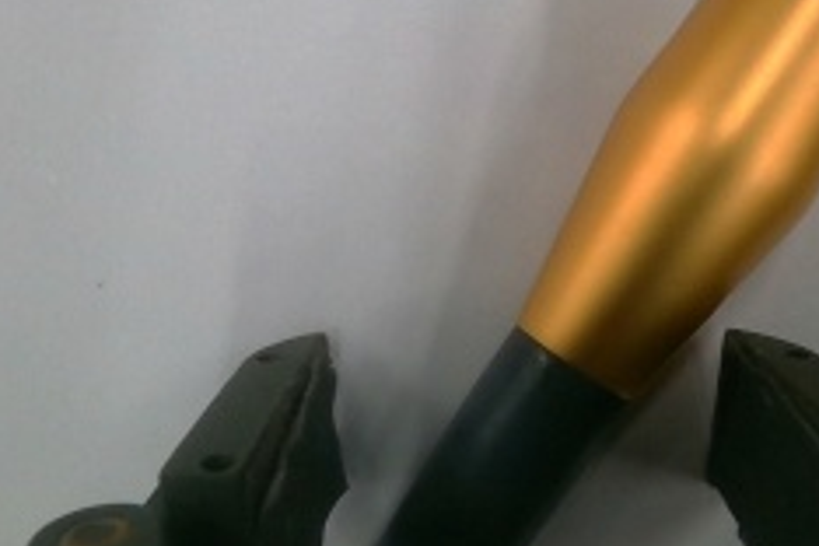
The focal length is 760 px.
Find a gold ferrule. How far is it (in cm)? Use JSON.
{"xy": [747, 103], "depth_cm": 7.8}
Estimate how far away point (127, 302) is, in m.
0.10
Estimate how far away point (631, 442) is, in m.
0.11
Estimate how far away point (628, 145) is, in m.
0.08
